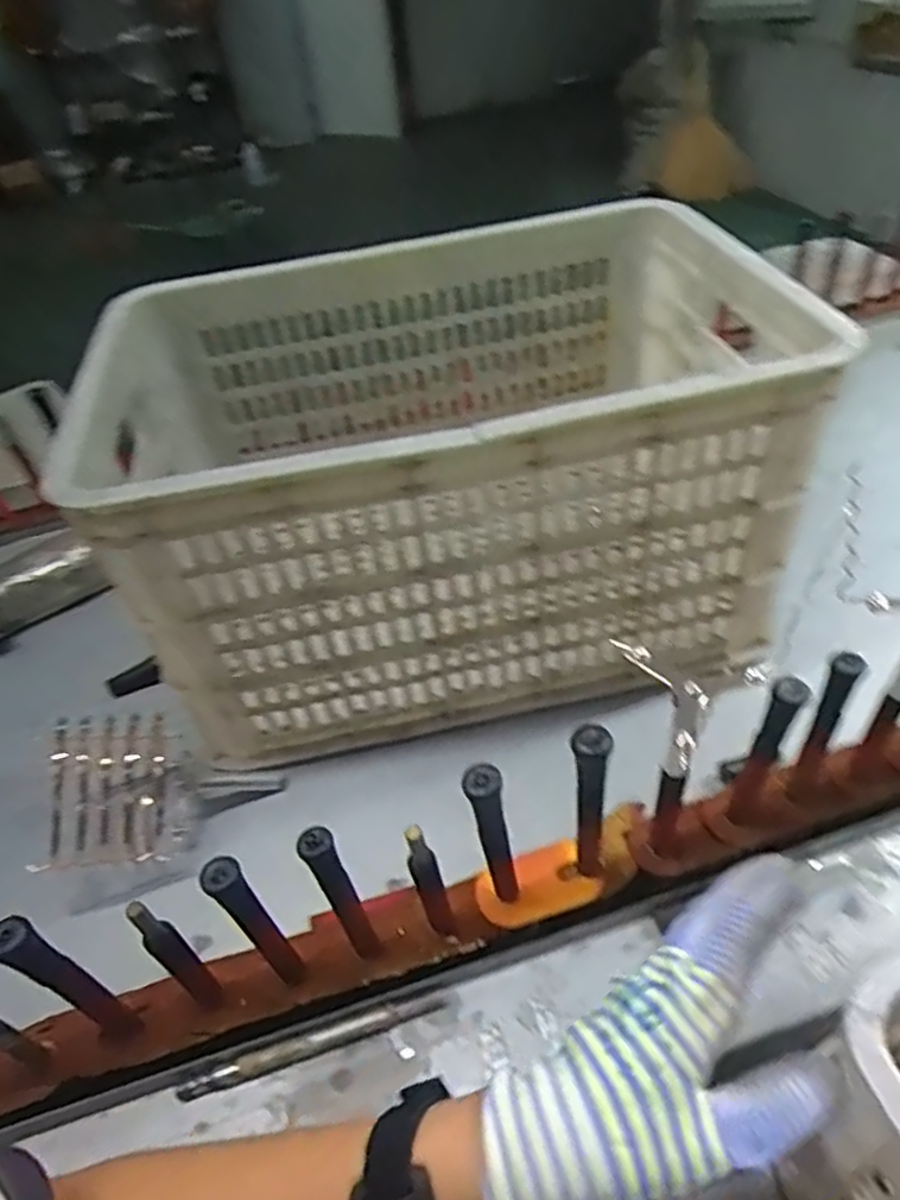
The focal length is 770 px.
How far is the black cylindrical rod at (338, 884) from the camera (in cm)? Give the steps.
Opposite edges: (308, 828), (366, 958)
True size parallel to the image plane ≈ 8.6 cm
Size in the image = √((366 − 308)² + (958 − 828)²) = 142 px
Depth = focal length × true size ÷ size in the image = 770 × 8.6 ÷ 142 = 46.6 cm
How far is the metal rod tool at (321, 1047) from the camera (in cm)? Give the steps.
Opposite edges: (175, 1094), (444, 998)
True size parallel to the image plane ≈ 18.3 cm
Size in the image = √((444 − 175)² + (1094 − 998)²) = 286 px
Depth = focal length × true size ÷ size in the image = 770 × 18.3 ÷ 286 = 49.3 cm
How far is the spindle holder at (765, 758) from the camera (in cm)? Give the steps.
Opposite edges: (793, 676), (740, 825)
True size parallel to the image plane ≈ 10.1 cm
Size in the image = √((793 − 740)² + (825 − 676)²) = 158 px
Depth = focal length × true size ÷ size in the image = 770 × 10.1 ÷ 158 = 49.2 cm
